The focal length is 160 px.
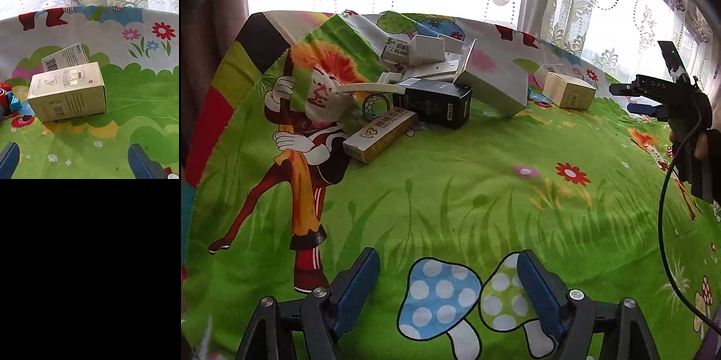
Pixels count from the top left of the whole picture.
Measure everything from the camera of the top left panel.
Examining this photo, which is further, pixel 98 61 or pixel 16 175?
pixel 98 61

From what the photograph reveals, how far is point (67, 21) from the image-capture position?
283 millimetres

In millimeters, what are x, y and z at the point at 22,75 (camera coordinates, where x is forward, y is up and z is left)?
(297, 30, 133)

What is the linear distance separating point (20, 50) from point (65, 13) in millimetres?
119

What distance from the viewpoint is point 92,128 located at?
203 millimetres

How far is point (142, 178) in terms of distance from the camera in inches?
3.13

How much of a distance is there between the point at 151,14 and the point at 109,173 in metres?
0.274

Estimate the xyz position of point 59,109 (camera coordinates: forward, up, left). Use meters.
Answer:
(0.206, -0.026, 0.039)

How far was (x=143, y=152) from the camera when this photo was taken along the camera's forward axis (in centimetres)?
9.4

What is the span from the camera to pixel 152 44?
259 millimetres

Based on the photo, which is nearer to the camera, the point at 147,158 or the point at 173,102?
the point at 147,158

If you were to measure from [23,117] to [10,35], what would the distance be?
0.612 feet

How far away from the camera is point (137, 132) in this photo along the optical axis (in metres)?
0.189

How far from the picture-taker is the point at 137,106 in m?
0.217

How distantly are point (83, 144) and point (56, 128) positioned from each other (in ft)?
0.157

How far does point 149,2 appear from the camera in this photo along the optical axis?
0.861 feet

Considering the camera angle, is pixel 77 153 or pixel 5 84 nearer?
pixel 77 153
